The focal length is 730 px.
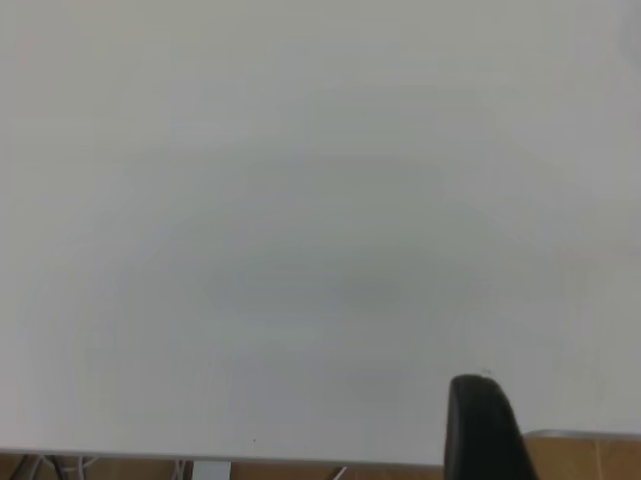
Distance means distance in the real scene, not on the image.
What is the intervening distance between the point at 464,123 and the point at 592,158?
9.8cm

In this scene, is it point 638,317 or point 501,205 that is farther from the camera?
point 501,205

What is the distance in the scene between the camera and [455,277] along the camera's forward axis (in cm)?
50.7

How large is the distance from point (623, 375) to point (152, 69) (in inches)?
16.44

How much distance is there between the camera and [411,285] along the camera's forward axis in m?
0.51

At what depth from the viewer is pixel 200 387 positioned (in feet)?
1.56

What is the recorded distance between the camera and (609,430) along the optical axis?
0.46 metres

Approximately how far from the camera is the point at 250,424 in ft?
1.52

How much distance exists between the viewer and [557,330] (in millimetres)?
488

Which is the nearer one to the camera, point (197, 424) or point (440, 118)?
point (197, 424)

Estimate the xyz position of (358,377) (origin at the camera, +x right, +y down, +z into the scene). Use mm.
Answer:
(25, 90, 476)

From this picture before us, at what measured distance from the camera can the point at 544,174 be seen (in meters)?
0.54

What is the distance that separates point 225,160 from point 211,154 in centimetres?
1.2

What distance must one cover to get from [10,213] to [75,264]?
0.220 ft

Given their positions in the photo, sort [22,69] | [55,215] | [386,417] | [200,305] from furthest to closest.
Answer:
[22,69], [55,215], [200,305], [386,417]

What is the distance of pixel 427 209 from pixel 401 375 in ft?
0.42

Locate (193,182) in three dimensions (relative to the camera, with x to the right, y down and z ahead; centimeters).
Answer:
(-9.4, -4.3, 54.7)

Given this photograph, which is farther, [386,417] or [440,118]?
[440,118]

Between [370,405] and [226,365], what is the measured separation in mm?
98

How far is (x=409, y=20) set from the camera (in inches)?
24.17

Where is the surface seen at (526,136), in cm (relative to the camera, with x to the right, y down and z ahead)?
(15.7, -7.9, 55.9)

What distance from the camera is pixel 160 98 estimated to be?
0.58 meters

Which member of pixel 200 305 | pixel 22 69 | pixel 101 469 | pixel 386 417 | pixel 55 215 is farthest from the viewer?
pixel 101 469
